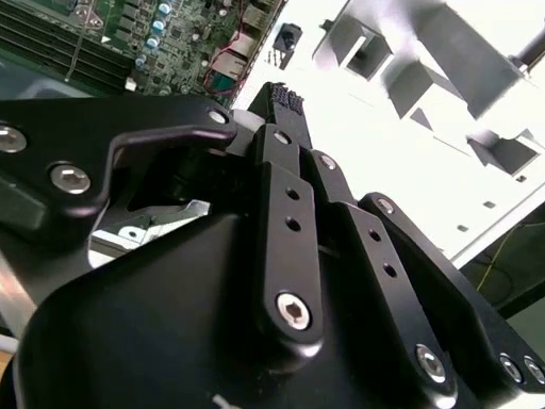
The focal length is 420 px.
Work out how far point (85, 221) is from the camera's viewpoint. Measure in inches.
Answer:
It's about 2.8 inches away.
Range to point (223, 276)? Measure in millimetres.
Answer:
About 79 millimetres.
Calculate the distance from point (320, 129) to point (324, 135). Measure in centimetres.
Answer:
Around 0.8 centimetres.
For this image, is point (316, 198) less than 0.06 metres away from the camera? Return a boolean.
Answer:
false
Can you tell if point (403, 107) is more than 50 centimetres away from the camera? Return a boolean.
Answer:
false
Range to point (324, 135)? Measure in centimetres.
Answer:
Looks like 40.3 centimetres.
